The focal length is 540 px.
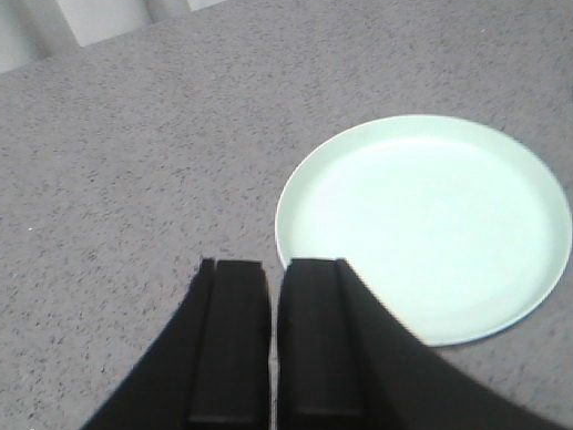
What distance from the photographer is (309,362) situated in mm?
86

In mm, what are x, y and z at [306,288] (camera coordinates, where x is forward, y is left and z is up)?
(106, -4, -14)

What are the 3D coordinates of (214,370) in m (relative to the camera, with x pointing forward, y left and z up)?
(0.081, 0.010, -0.022)

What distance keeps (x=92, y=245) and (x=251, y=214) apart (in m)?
0.13

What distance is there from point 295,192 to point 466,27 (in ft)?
0.83

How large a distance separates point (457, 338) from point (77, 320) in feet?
0.83

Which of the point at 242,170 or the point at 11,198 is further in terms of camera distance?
the point at 11,198

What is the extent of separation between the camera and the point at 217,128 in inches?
19.08

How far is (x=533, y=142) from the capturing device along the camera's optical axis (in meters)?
0.41

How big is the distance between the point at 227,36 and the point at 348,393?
544 millimetres

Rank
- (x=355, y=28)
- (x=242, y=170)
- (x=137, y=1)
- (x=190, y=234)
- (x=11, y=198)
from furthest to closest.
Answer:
(x=137, y=1) > (x=355, y=28) > (x=11, y=198) > (x=242, y=170) > (x=190, y=234)

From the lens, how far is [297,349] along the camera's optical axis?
0.09 metres

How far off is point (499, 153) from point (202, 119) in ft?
0.84

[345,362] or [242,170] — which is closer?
[345,362]

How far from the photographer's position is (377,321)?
0.09m

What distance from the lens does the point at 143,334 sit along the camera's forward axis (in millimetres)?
371

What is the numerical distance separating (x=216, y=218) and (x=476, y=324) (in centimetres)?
19.9

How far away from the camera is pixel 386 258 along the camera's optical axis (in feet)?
1.20

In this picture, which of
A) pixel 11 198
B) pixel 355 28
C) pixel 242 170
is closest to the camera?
pixel 242 170

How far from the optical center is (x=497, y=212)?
37.0 centimetres

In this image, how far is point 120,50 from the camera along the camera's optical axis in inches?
23.44

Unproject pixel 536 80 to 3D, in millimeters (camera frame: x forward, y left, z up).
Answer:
(445, -205, 111)

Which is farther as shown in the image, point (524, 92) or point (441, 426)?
point (524, 92)
